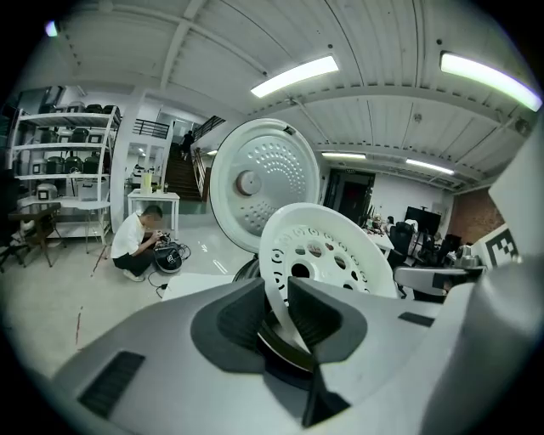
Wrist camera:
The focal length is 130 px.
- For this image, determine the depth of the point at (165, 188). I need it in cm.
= 181
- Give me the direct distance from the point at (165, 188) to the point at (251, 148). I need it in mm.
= 2495
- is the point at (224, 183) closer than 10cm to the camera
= nope
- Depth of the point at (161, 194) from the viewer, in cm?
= 169
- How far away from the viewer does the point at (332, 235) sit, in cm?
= 18
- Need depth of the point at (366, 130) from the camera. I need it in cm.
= 210
